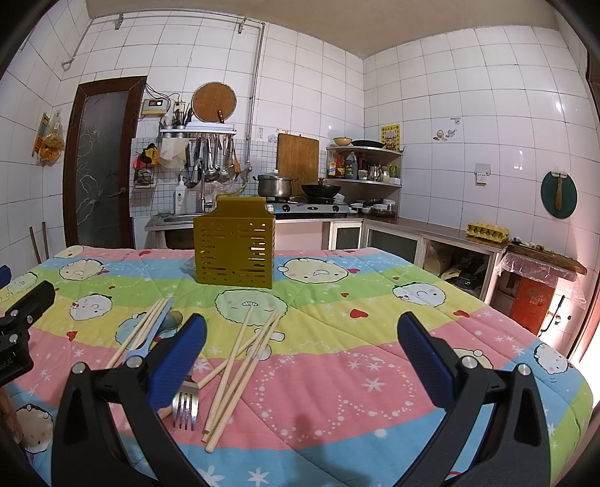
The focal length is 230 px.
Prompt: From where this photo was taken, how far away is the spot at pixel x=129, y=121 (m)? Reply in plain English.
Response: Approximately 1.18 m.

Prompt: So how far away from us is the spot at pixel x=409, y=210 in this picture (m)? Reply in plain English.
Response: It's roughly 2.02 m from the lens.

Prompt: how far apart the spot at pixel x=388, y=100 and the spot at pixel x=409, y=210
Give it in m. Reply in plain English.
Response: Around 1.21 m.

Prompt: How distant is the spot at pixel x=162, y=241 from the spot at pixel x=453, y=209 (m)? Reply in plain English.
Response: Just about 2.17 m.

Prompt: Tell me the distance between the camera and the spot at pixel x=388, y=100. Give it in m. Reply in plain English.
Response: Estimated at 1.98 m.

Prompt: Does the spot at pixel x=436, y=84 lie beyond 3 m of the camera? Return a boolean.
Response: False

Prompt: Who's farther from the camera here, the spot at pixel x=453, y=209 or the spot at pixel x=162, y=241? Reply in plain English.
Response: The spot at pixel x=453, y=209, I'd say.

